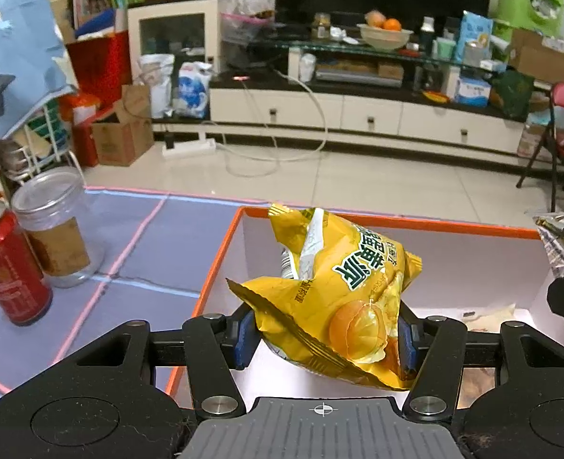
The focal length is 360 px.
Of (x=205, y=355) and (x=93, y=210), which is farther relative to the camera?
(x=93, y=210)

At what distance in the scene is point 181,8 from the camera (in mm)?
1350

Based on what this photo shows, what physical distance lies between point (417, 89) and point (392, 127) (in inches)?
8.59

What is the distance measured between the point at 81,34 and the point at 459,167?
207.4 centimetres

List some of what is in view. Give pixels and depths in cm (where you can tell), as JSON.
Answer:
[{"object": "red can", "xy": [7, 268]}, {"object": "purple cloth", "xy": [155, 244], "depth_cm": 40.3}, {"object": "clear jar", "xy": [57, 230]}, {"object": "yellow snack bag", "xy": [335, 297], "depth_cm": 11.9}, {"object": "orange-rimmed box", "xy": [416, 228], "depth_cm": 26.0}]

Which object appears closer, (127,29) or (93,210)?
(93,210)

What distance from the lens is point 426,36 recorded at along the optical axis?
4.226 ft

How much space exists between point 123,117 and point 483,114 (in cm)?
152.8

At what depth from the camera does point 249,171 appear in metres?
1.392

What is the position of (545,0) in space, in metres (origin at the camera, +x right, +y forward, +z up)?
(1.301, 1.138, 1.181)

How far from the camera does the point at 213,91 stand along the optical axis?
57.04 inches

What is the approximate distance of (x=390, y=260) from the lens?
0.447 ft

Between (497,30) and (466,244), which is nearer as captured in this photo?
(466,244)

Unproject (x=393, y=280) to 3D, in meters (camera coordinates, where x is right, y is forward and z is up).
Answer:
(0.043, 0.131, -0.020)

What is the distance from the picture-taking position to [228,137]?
156.6 cm

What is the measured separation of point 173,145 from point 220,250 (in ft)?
4.673

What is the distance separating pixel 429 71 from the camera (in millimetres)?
1378

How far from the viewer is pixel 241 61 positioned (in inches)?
61.38
